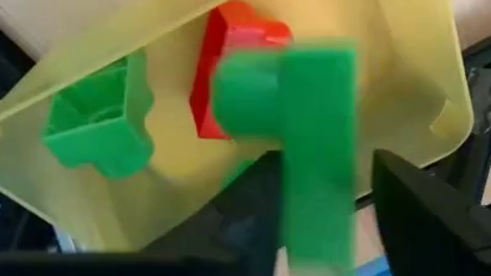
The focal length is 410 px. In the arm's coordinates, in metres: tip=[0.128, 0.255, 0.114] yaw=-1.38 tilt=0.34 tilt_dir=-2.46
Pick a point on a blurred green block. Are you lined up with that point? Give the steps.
Blurred green block: at (303, 151)
Spot straight below the gripper: (333, 169)
Offset right in the image: about -0.008 m
Offset up in the image: about 0.010 m
Image right, in the arm's axes = (cos(yaw), sin(yaw)) = (cos(-1.38), sin(-1.38)) = (0.190, -0.982)
Image up, in the arm's axes = (-sin(yaw), cos(yaw)) = (0.982, 0.190)
Move = offset right * image right + offset up * image up = -0.008 * (0.190, -0.982) + 0.010 * (0.982, 0.190) = (0.008, 0.010) m
Goal = tip + move = (0.128, 0.255) + (0.008, 0.010) = (0.136, 0.265) m
Length of the move = sqrt(0.008^2 + 0.010^2) = 0.013 m
Lined up (within 0.02 m)? 0.013 < 0.02, so yes
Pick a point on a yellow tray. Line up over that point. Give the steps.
Yellow tray: at (395, 14)
Spot straight below the gripper: (333, 169)
Offset right in the image: about 0.061 m
Offset up in the image: about -0.012 m (measured parallel to the ground, though from here the point appears above the landing spot)
Image right, in the arm's axes = (cos(yaw), sin(yaw)) = (cos(-1.38), sin(-1.38)) = (0.190, -0.982)
Image up, in the arm's axes = (-sin(yaw), cos(yaw)) = (0.982, 0.190)
Move = offset right * image right + offset up * image up = 0.061 * (0.190, -0.982) + (-0.012) * (0.982, 0.190) = (0.000, -0.062) m
Goal = tip + move = (0.128, 0.255) + (0.000, -0.062) = (0.128, 0.193) m
Length of the move = sqrt(0.000^2 + (-0.062)^2) = 0.062 m
Lined up before the move (within 0.02 m)? 0.062 >= 0.02, so no
